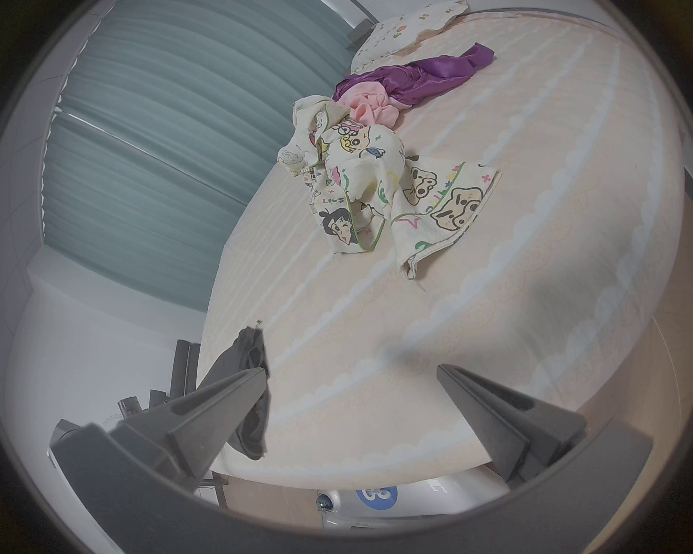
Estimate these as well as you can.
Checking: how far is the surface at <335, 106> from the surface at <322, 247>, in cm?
19.4 cm.
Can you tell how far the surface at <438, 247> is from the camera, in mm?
134 mm.
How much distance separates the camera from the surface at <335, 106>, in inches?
7.2 in.
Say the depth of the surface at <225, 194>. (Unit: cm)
134.5 cm.
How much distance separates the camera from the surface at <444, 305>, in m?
0.129 m.
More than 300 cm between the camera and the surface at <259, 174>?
No.
